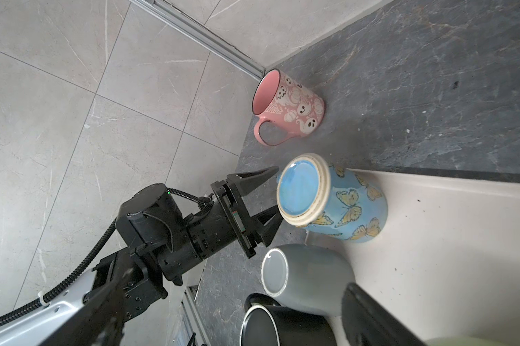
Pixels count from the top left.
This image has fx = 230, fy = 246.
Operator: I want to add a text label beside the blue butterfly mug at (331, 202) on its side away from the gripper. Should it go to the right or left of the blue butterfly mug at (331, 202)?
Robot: right
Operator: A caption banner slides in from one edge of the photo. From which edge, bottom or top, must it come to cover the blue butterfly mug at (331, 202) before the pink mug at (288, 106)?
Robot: bottom
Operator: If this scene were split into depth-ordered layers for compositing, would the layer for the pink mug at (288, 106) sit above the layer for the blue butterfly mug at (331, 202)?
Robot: no
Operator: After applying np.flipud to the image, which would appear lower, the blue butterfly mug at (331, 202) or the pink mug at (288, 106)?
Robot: the pink mug
